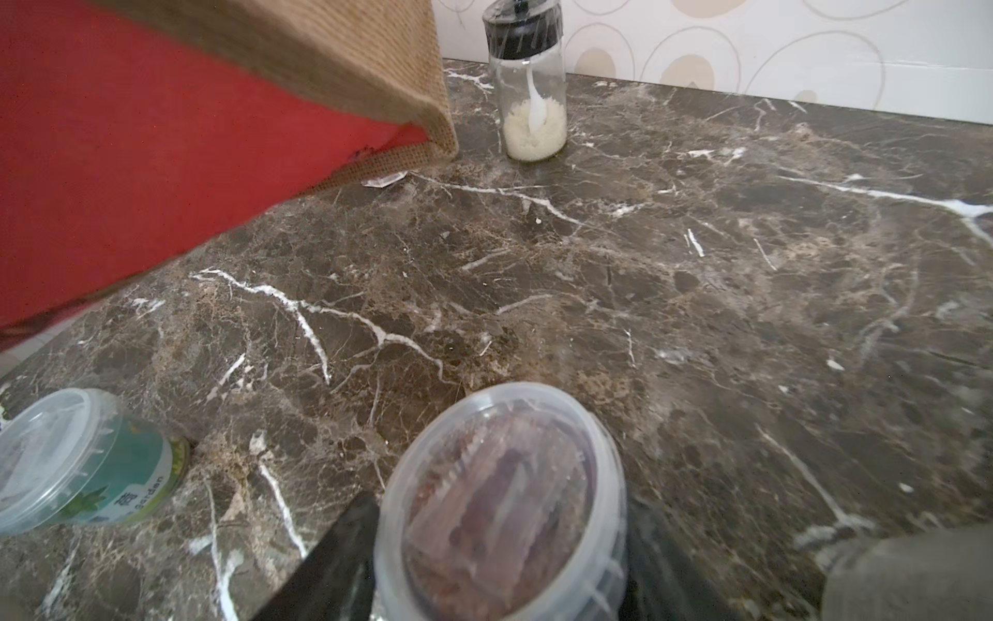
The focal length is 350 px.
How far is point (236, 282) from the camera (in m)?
0.333
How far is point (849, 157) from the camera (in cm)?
26.5
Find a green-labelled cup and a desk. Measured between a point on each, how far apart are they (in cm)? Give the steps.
Green-labelled cup: at (108, 468), depth ≈ 19.1 cm
Desk: at (698, 270), depth ≈ 23.7 cm
Gap in the image plane ≈ 36.8 cm
Depth gap = 23.7 - 19.1 = 4.6 cm
Distance = √(gap in the image plane² + depth gap²) = √(36.8² + 4.6²) = 37.1 cm
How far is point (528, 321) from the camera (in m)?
0.242
